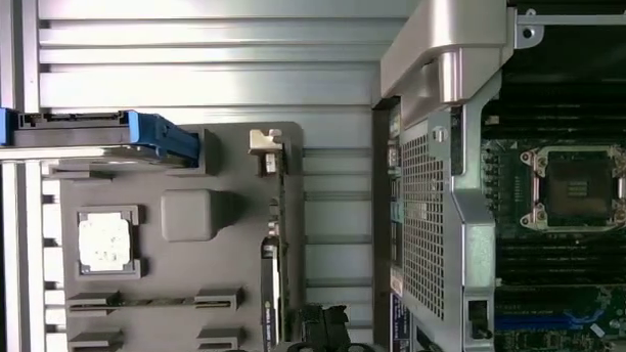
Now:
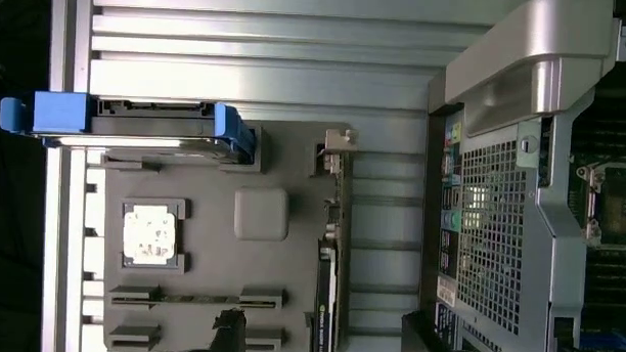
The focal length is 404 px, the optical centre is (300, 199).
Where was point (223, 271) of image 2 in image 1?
[180, 273]
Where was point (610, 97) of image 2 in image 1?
[546, 82]
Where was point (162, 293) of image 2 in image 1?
[120, 298]
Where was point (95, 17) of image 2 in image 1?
[42, 31]
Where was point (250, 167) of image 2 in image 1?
[194, 170]
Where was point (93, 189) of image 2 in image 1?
[51, 200]
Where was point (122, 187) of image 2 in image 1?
[76, 197]
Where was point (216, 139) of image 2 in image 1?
[137, 146]
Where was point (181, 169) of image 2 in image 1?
[133, 176]
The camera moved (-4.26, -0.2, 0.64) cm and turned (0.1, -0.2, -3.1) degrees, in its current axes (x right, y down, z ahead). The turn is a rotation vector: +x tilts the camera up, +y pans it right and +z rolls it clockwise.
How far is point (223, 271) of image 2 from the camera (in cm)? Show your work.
Same point in image 1: (180, 273)
Lens distortion: small
Without the rotation = (180, 273) rotated by (-0.1, 0.2, 3.1) degrees = (178, 267)
Parallax in x = 178 − 223 = -45 px
Pixels from centre = 178 − 300 = -122 px
Depth = (focal length × move right − pixels from centre × move ahead) / parallax = (404 × (-4.26) − (-122) × 0.64) / (-45) = (-1721.04 − (-78.08)) / (-45) = -1642.96 / (-45) = 36.5 cm
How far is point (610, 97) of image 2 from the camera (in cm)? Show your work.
Same point in image 1: (546, 82)
Lens distortion: small
Without the rotation = (546, 82) rotated by (-0.1, 0.2, 3.1) degrees = (554, 96)
Parallax in x = 554 − 610 = -56 px
Pixels from centre = 554 − 300 = 254 px
Depth = (focal length × move right − pixels from centre × move ahead) / parallax = (404 × (-4.26) − 254 × 0.64) / (-56) = (-1721.04 − 162.56) / (-56) = -1883.6 / (-56) = 33.6 cm
